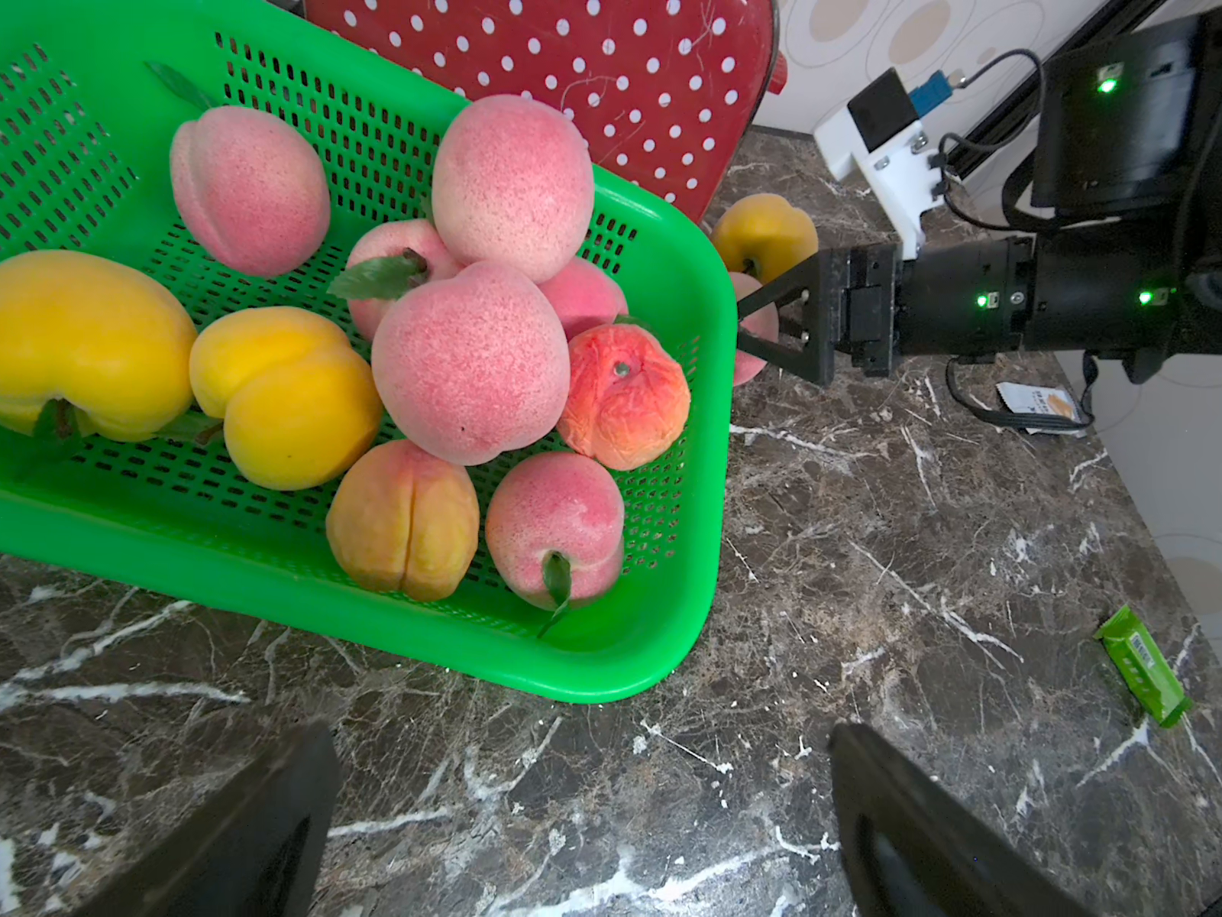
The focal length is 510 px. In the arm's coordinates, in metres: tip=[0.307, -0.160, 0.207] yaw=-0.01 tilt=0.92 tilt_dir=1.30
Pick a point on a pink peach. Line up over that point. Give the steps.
Pink peach: at (250, 189)
Spot straight below the gripper: (455, 716)
Gap right in the picture ≈ -0.129 m
Gap up in the picture ≈ 0.228 m
Picture right, in the arm's axes = (cos(yaw), sin(yaw)) = (cos(-0.01), sin(-0.01)) = (1.000, -0.010)
Picture up, in the arm's axes = (-sin(yaw), cos(yaw)) = (0.010, 1.000)
Move = gap right × picture right + gap up × picture up = -0.129 × (1.000, -0.010) + 0.228 × (0.010, 1.000) = (-0.127, 0.229) m
Goal = tip + move = (0.307, -0.160) + (-0.127, 0.229) = (0.180, 0.069) m
Length of the move = √((-0.127)² + 0.229²) = 0.262 m
Lined up to begin with (within 0.02 m)? 0.262 ≥ 0.02, so no
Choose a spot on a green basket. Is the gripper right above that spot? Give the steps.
Green basket: at (16, 122)
Spot straight below the gripper: (455, 716)
Gap right in the picture ≈ -0.225 m
Gap up in the picture ≈ 0.235 m
Picture right, in the arm's axes = (cos(yaw), sin(yaw)) = (cos(-0.01), sin(-0.01)) = (1.000, -0.010)
Picture up, in the arm's axes = (-sin(yaw), cos(yaw)) = (0.010, 1.000)
Move = gap right × picture right + gap up × picture up = -0.225 × (1.000, -0.010) + 0.235 × (0.010, 1.000) = (-0.223, 0.237) m
Goal = tip + move = (0.307, -0.160) + (-0.223, 0.237) = (0.084, 0.077) m
Length of the move = √((-0.223)² + 0.237²) = 0.325 m
Lined up (within 0.02 m)? 0.325 ≥ 0.02, so no
